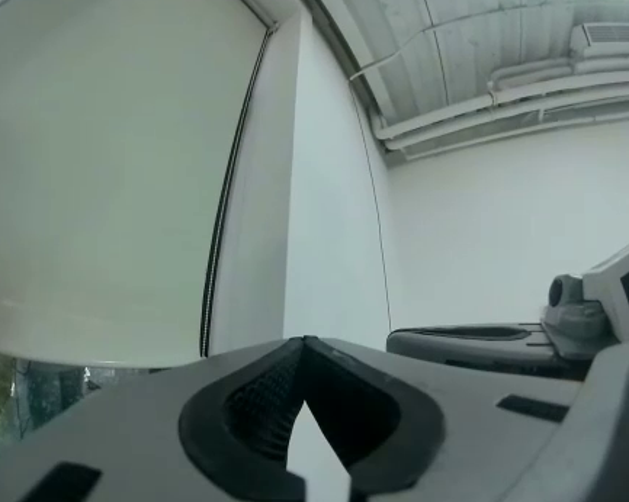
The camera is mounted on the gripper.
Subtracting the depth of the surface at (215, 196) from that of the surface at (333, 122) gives 24.6 centimetres.
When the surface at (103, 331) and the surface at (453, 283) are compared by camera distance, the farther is the surface at (453, 283).
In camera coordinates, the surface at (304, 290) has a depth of 42.9 centimetres.
